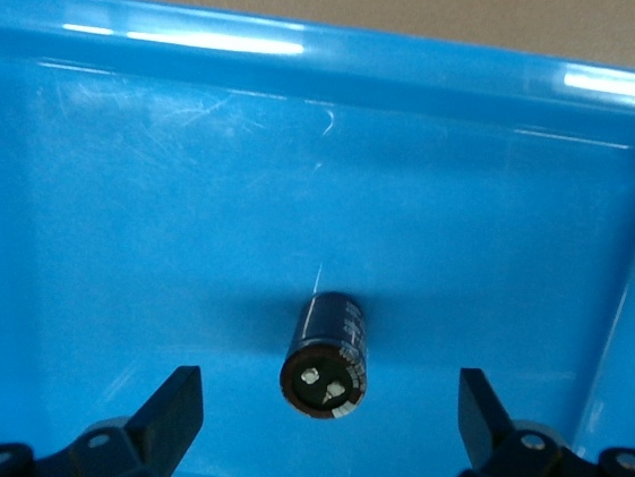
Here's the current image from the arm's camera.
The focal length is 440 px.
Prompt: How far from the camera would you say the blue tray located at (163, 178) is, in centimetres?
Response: It's about 17.8 centimetres away.

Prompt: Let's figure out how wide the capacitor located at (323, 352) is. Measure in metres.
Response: Best guess: 0.027 metres.

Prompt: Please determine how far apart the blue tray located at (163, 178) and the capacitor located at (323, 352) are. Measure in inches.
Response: Roughly 3.8 inches in a straight line.

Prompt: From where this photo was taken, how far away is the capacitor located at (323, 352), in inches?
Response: Looks like 5.8 inches.

